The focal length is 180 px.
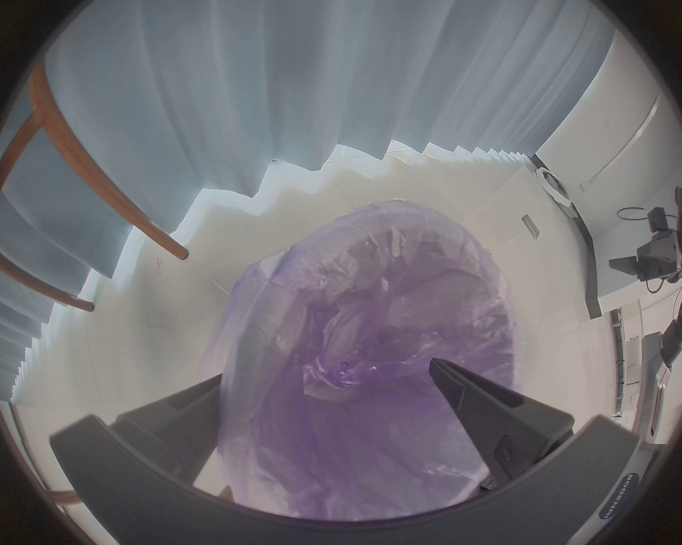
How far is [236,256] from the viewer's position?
0.351m

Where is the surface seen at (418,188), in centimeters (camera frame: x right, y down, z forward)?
(24.5, -26.7, 52.0)

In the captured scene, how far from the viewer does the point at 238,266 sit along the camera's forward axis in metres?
0.343

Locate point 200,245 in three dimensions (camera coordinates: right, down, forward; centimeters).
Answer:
(-31.1, -6.0, 34.4)

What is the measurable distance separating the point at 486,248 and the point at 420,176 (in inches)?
12.72

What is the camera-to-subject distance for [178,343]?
0.266 m

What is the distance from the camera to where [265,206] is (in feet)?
1.331

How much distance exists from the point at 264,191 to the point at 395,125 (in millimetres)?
380

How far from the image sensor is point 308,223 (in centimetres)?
40.6

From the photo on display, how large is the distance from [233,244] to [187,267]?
0.378 ft

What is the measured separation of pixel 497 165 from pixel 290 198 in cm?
117.1

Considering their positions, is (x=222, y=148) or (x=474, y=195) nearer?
(x=222, y=148)

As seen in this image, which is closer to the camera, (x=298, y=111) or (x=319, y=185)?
(x=298, y=111)

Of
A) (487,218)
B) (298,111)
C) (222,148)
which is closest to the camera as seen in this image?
(222,148)

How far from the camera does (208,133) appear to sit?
0.748 feet

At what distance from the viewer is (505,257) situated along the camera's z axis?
1.598 feet

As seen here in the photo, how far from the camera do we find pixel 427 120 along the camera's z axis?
44.8 cm

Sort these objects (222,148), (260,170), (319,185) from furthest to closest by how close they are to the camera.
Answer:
1. (319,185)
2. (260,170)
3. (222,148)

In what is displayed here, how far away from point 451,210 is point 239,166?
58.3cm

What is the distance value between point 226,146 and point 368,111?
1.148ft

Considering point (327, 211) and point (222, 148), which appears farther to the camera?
point (327, 211)

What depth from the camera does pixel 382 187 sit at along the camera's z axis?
491mm

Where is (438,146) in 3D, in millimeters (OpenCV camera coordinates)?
(400, -519, 605)
